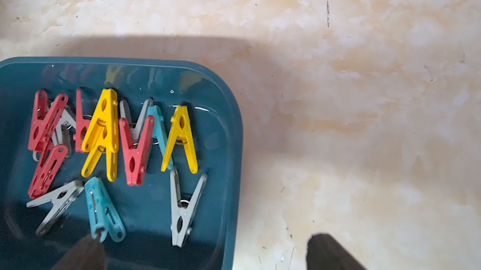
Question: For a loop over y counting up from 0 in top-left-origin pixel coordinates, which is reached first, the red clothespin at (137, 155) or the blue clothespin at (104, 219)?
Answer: the red clothespin

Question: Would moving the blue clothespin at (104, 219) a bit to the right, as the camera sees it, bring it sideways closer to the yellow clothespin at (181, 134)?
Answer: yes

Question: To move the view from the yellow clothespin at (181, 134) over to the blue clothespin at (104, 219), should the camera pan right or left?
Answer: left

